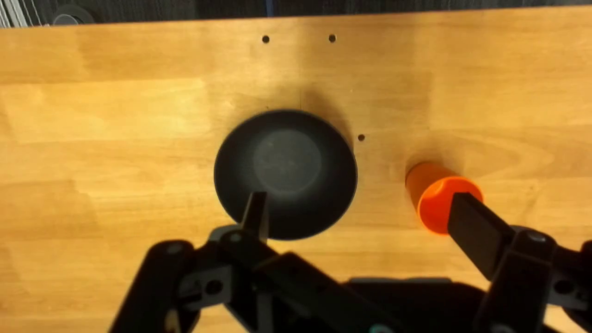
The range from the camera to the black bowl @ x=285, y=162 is 46.7 centimeters.
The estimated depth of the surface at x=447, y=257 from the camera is 52.0 centimeters.
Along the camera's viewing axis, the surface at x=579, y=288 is 11.2 centimeters out.
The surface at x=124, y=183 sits 49.1 centimeters from the camera.
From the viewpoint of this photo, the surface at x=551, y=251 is 10.8 centimeters away.
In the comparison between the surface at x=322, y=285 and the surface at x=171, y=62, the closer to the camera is the surface at x=322, y=285.
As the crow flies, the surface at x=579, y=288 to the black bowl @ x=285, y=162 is 37.5 centimeters.
